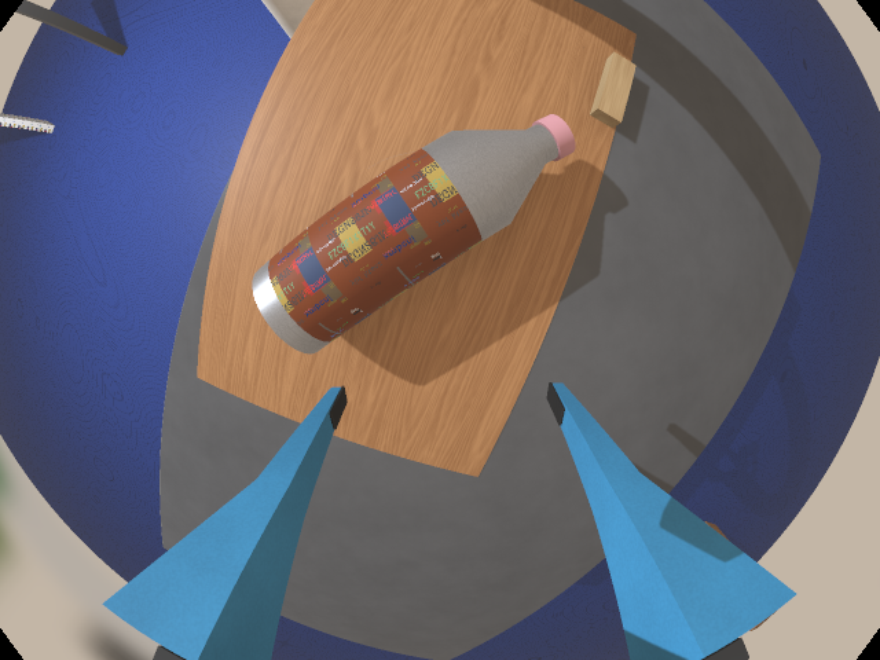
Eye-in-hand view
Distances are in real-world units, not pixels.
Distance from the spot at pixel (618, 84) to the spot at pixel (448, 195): 189 mm
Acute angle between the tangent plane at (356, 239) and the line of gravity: 83°
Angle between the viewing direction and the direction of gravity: 14°
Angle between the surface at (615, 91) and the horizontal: 0°
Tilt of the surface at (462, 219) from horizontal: 31°
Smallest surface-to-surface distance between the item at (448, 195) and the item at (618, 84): 54 mm
